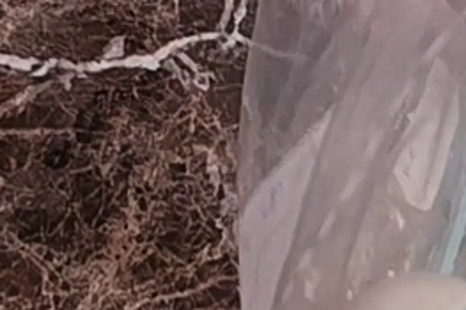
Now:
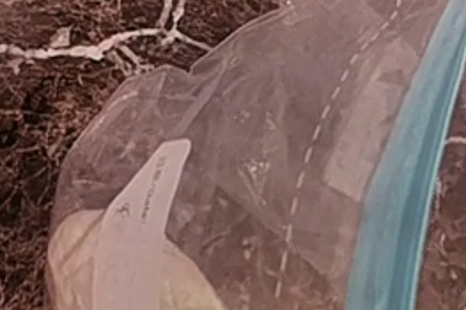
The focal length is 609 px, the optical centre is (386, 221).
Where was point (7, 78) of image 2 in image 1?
[58, 95]
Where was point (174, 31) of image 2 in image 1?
[235, 33]
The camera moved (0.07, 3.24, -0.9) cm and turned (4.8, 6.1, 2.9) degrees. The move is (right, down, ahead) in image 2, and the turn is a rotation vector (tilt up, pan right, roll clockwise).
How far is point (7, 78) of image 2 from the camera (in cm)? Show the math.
Same point in image 1: (58, 95)
Lens distortion: too large to triangulate
Estimated depth ≈ 20.7 cm
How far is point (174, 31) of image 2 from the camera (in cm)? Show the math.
Same point in image 1: (235, 33)
Lens distortion: too large to triangulate
Estimated depth ≈ 27.7 cm
